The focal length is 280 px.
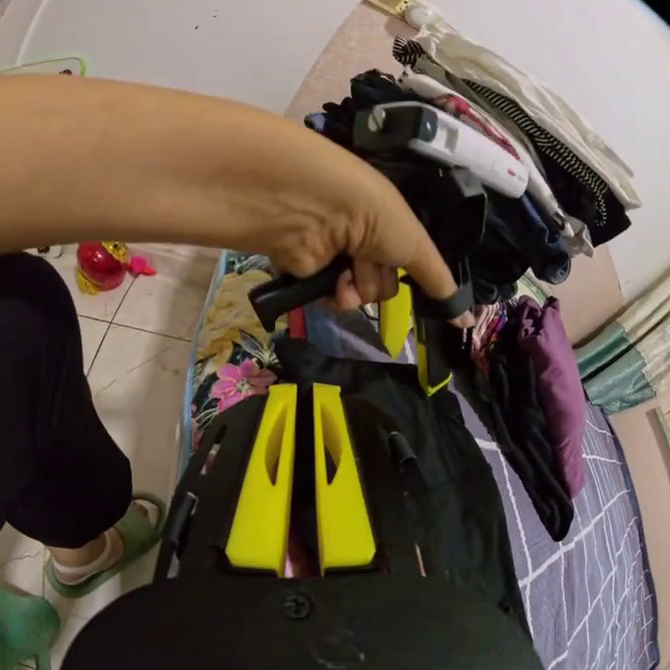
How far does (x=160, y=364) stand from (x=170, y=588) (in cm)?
80.6

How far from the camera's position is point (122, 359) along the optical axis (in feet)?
2.115

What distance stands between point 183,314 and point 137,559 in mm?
712

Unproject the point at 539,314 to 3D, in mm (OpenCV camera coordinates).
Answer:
(312, -43, 373)

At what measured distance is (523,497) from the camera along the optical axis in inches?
11.49

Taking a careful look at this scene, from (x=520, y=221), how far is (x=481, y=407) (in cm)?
23.7

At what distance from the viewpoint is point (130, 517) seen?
1.233 feet

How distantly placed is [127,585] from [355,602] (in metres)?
0.650

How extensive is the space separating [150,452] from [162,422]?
0.280 ft

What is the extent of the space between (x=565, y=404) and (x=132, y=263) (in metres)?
1.147

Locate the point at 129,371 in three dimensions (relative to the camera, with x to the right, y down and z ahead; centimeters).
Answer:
(-55.4, 7.6, 63.5)

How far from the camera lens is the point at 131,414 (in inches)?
22.46

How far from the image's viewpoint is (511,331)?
14.09 inches

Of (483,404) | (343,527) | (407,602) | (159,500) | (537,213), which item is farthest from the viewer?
(159,500)

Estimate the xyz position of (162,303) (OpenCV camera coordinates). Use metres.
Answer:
(-0.560, -0.122, 0.827)

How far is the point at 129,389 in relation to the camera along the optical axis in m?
0.607

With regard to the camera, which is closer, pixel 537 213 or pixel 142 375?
pixel 537 213

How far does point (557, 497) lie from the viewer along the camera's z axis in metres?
0.300

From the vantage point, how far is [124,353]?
65.8 centimetres

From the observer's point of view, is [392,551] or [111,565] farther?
[111,565]

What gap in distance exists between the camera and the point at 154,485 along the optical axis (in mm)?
499

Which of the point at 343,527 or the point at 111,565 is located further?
the point at 111,565

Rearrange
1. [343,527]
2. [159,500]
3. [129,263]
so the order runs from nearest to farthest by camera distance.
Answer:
[343,527]
[159,500]
[129,263]
